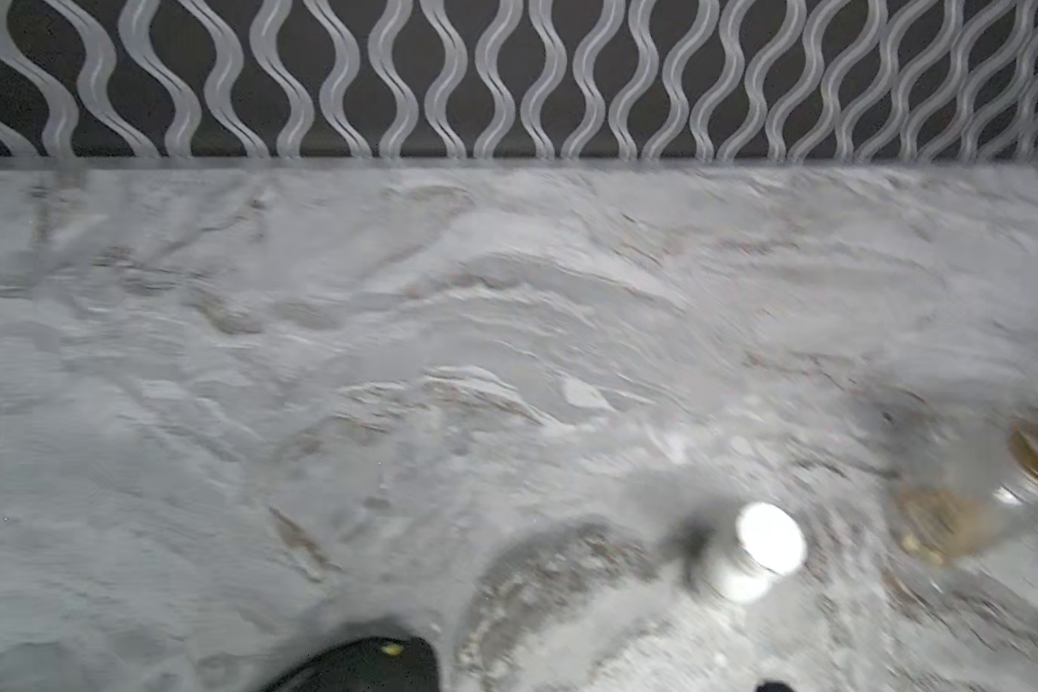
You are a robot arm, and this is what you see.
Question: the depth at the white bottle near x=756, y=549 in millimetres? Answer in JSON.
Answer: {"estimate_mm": 263}

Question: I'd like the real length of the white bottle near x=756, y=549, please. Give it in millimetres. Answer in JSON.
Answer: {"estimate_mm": 55}

